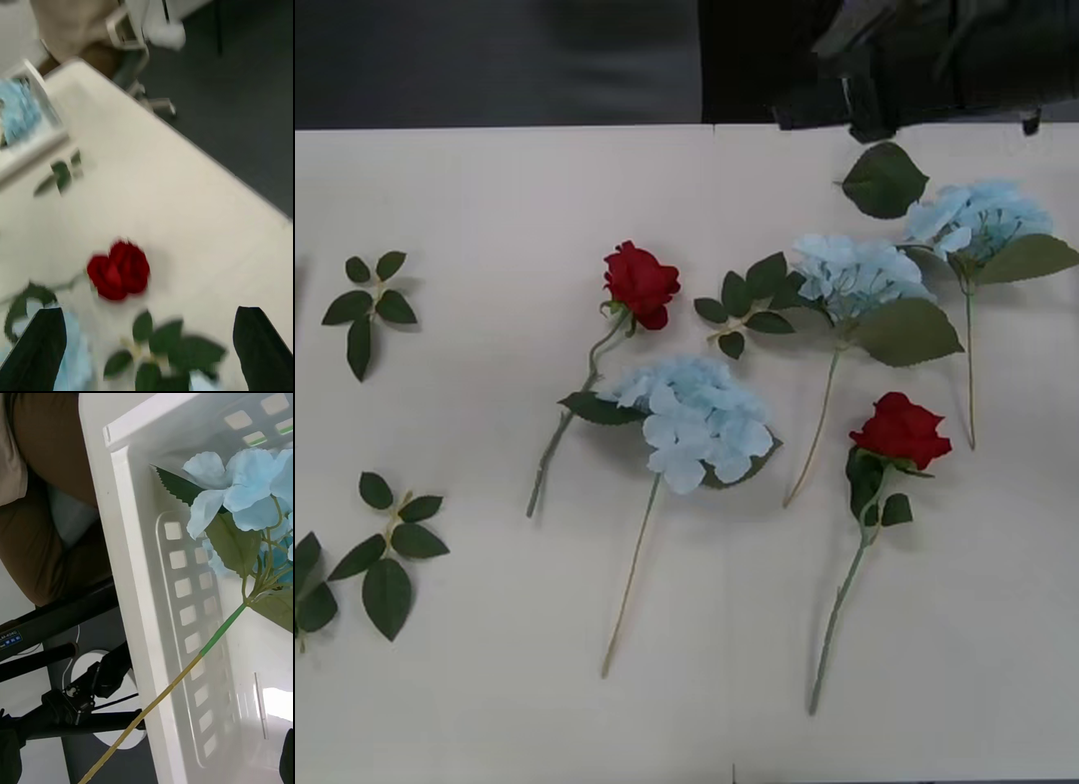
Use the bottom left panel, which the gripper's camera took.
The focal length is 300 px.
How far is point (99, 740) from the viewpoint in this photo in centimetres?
177.5

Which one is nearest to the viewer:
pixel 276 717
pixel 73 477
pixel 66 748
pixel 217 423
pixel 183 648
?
pixel 217 423

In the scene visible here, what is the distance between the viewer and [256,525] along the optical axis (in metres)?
0.162

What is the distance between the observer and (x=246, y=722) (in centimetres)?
31.2

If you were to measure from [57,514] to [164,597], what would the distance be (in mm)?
677

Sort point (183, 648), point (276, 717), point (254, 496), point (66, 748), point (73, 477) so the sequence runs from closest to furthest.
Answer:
point (254, 496), point (183, 648), point (276, 717), point (73, 477), point (66, 748)

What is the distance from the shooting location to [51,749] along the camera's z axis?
1936 millimetres

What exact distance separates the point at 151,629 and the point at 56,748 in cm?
211.3

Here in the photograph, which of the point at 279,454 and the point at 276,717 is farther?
the point at 276,717

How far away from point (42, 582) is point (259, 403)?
67.6cm

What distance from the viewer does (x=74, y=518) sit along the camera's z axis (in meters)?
0.806

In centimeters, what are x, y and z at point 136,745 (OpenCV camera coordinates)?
(-5.7, 85.0, 157.7)

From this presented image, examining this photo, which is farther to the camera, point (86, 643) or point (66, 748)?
point (66, 748)

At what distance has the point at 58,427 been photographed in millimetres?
694

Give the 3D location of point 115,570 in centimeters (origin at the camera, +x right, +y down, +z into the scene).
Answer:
(-4.2, -2.4, 40.4)

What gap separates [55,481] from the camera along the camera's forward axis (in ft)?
2.489

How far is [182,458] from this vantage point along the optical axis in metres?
0.247

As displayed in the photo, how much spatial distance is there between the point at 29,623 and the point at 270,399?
422 mm

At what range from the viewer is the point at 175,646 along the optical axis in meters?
0.246

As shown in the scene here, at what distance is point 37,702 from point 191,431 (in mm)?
1999

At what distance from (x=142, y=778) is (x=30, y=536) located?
1.447m

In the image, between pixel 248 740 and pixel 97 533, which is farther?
pixel 97 533

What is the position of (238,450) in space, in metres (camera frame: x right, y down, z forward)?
(0.078, -0.118, 0.251)
